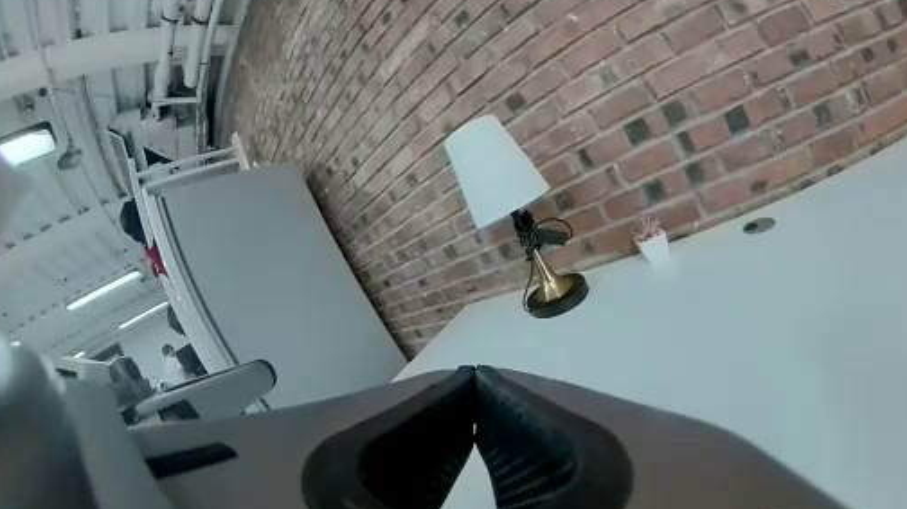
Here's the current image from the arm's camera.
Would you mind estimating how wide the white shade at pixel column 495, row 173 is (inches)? 4.7
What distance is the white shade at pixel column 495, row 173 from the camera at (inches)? 17.7
